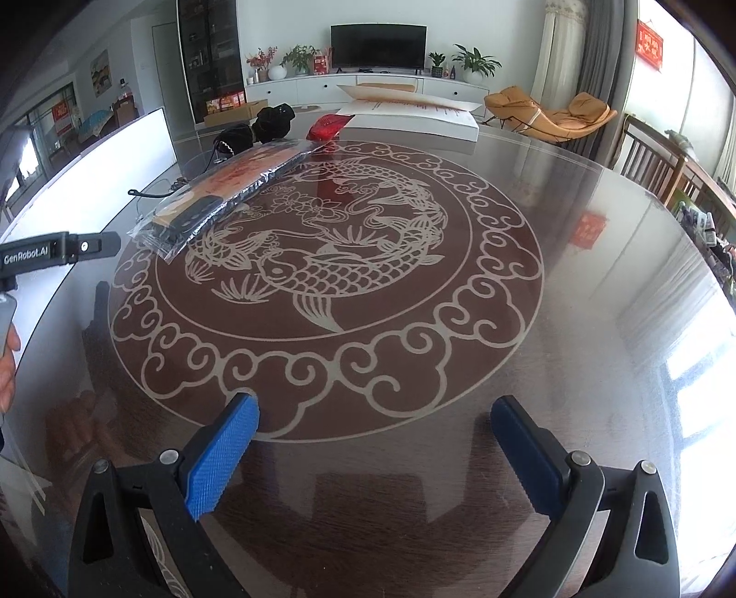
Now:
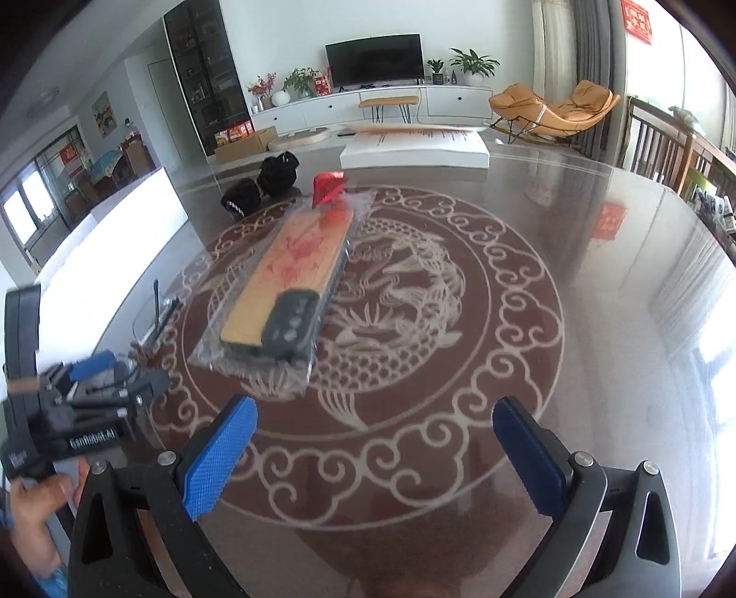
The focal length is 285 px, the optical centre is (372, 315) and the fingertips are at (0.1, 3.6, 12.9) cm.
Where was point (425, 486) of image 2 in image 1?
[405, 395]
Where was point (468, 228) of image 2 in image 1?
[453, 181]
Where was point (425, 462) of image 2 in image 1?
[405, 370]
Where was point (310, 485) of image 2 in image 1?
[274, 392]
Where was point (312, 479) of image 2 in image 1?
[277, 386]
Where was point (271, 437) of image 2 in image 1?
[236, 338]
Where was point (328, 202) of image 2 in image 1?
[321, 141]
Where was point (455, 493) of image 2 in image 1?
[437, 406]
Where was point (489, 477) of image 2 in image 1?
[474, 390]
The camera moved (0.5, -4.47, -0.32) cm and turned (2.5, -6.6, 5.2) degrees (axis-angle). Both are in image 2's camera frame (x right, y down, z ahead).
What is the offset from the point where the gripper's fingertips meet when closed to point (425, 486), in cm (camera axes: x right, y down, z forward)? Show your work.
Same point in image 1: (405, 395)
Lens distortion: too large to triangulate
Depth by eye ≈ 11.7 cm
Right of the camera ≈ 2.5 cm
Down from the camera ≈ 8.2 cm
From the fingertips = (right, down, depth) - fingertips = (2.5, 8.2, 11.7) - (0.1, 3.6, 12.9) = (2.4, 4.6, -1.2) cm
Between the fingers? no
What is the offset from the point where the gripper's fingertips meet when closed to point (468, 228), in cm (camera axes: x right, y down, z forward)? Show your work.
Same point in image 1: (453, 181)
Lens distortion: too large to triangulate
Depth by eye ≈ 23.4 cm
Right of the camera ≈ 8.5 cm
Down from the camera ≈ -7.7 cm
From the fingertips = (right, down, depth) - fingertips = (8.5, -7.7, 23.4) - (0.1, 3.6, 12.9) = (8.4, -11.3, 10.5) cm
Between the fingers? no
